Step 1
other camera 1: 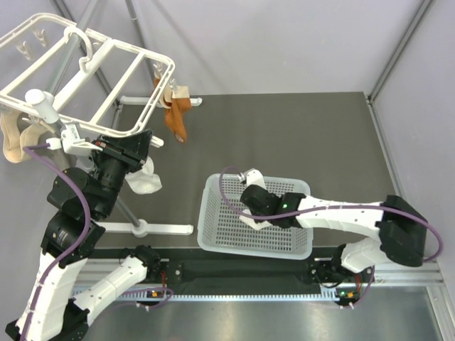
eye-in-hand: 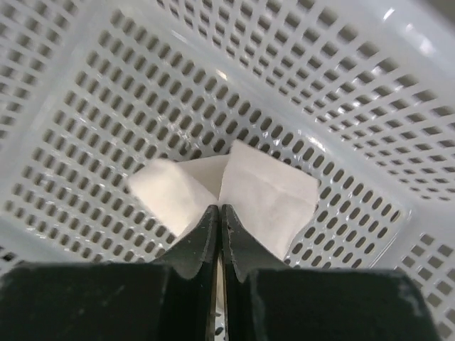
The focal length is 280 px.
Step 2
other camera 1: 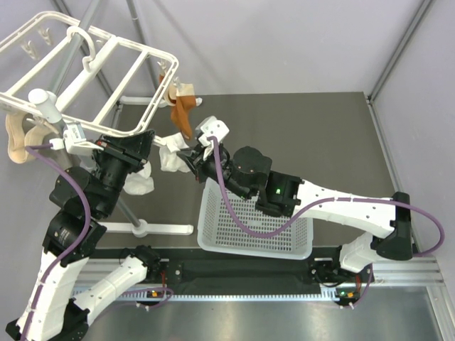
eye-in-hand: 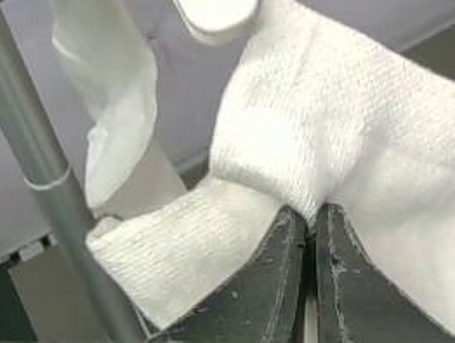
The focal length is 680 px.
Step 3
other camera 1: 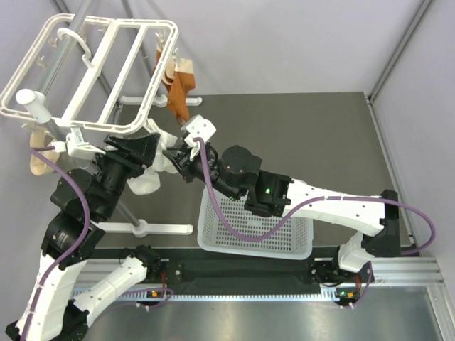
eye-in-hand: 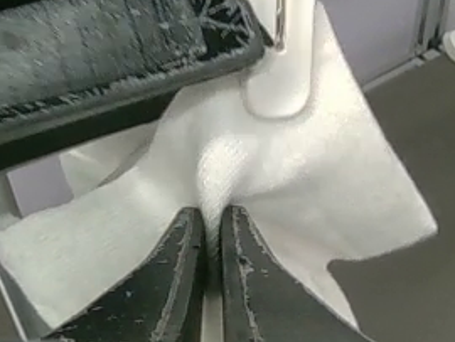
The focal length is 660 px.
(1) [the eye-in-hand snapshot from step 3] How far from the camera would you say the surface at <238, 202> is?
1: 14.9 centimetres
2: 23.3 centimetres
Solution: 1
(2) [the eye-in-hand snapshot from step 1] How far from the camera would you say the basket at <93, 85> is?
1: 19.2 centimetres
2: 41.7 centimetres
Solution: 1
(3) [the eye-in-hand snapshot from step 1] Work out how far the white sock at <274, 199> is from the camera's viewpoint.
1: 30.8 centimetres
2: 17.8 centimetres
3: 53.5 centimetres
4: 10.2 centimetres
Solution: 2
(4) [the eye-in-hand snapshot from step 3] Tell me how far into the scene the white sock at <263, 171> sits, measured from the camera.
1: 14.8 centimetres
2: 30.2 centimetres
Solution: 1
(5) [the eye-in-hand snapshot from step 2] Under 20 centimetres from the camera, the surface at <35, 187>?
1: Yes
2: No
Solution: 2
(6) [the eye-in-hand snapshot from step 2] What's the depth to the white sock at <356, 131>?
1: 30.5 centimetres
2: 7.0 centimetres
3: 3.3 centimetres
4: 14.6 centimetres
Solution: 4
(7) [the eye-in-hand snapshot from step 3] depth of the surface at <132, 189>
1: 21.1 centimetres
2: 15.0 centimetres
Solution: 2
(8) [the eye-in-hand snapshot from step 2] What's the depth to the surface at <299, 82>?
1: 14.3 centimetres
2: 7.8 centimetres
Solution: 1
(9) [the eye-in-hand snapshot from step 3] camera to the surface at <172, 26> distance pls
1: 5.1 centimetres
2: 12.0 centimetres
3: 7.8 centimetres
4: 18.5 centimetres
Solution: 2
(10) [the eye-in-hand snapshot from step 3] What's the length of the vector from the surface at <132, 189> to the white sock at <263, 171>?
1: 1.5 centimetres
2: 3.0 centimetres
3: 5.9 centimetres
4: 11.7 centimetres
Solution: 2
